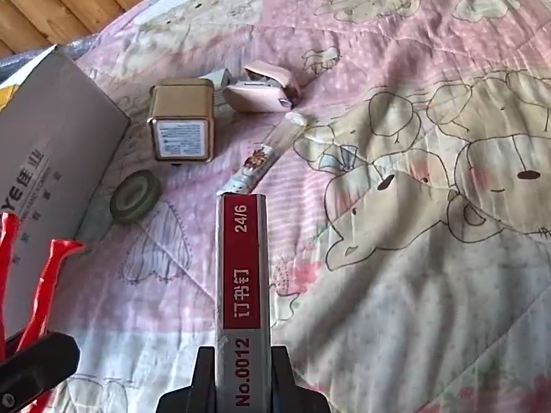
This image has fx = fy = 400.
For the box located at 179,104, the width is 4.5 cm.
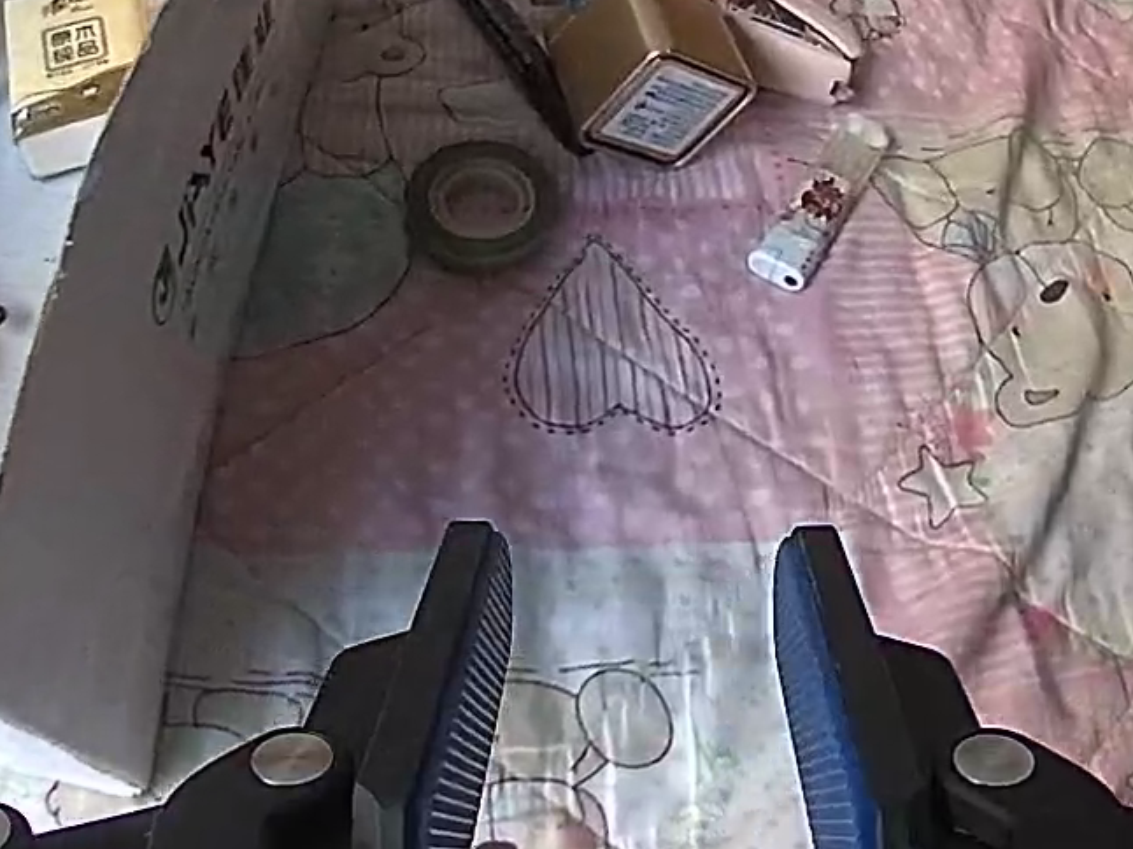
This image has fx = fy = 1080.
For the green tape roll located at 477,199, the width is 4.9 cm.
